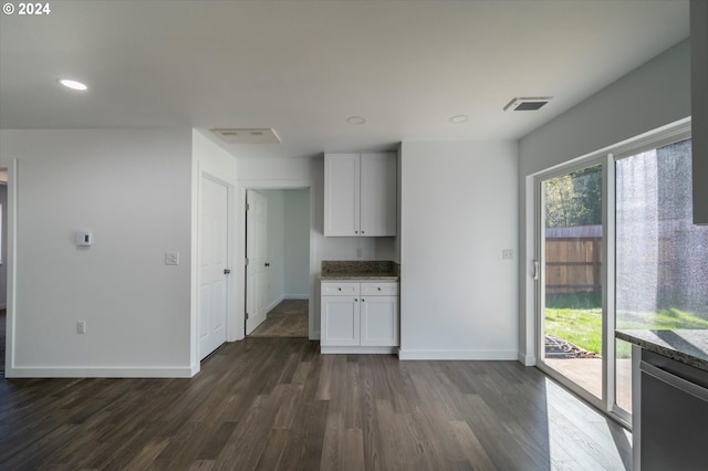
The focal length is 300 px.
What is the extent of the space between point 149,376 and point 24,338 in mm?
1264

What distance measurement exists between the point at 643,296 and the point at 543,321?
1.15m

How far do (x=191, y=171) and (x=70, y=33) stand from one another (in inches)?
56.9

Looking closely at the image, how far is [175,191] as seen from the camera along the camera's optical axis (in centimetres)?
296

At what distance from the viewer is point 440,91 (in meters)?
2.21

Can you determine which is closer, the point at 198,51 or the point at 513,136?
the point at 198,51

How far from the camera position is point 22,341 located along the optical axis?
9.62 ft

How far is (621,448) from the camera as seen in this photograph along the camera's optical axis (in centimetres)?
192

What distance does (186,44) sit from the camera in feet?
5.48

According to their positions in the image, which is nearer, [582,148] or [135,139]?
[582,148]

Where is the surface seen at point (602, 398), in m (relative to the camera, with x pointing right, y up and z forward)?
(1.93, -1.27, 2.37)

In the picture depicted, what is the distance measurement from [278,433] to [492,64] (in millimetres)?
2772

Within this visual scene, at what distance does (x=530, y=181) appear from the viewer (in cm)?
324

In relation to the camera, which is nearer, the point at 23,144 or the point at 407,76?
the point at 407,76

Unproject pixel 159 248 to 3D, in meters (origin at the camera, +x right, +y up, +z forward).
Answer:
(-1.89, -0.12, 2.95)

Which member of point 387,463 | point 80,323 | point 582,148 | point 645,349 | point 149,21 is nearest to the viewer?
point 645,349

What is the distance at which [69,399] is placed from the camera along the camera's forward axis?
2541 mm

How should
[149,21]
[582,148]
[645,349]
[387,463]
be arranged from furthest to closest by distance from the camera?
1. [582,148]
2. [387,463]
3. [149,21]
4. [645,349]

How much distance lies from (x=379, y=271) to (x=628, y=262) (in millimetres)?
2478

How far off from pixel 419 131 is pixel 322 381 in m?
2.62

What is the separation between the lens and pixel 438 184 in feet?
11.1

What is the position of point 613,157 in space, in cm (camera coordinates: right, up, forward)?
(197, 59, 231)

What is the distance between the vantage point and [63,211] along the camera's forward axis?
9.68 feet
